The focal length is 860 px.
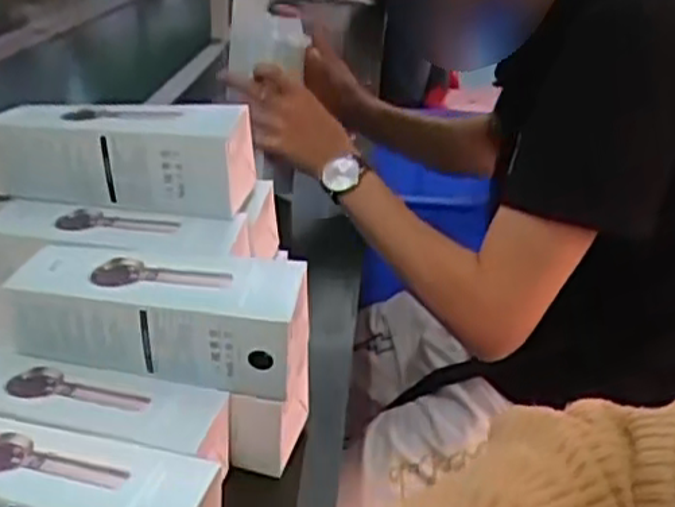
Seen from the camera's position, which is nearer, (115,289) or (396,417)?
(115,289)

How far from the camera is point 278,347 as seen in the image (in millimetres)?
465

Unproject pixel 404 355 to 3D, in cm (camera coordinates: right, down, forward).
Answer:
(8.3, 12.6, 106.0)

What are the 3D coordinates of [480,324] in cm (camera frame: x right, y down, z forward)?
(12.8, 6.3, 76.7)

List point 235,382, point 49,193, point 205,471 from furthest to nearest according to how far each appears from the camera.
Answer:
point 49,193, point 235,382, point 205,471

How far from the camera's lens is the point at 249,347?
468mm

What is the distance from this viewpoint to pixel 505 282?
748 mm

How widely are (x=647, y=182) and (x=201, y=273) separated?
458 millimetres

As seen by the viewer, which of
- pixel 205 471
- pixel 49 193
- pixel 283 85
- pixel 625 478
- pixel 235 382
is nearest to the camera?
pixel 625 478

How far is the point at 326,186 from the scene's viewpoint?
2.886 ft

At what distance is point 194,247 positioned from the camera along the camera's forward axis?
52.8 centimetres

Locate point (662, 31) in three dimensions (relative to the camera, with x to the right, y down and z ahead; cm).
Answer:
(31.0, -21.2, 81.9)

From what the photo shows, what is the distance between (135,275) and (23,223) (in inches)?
4.85

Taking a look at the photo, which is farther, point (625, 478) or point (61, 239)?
point (61, 239)

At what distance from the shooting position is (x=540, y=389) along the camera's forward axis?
2.759 ft

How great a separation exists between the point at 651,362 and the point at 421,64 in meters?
0.619

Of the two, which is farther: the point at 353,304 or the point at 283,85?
the point at 283,85

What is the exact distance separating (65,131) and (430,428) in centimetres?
50.7

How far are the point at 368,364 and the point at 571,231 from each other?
0.390 metres

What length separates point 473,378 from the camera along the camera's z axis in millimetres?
898

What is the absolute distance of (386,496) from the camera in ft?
2.850

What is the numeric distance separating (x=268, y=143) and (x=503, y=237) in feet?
0.894

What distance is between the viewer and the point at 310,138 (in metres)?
0.890
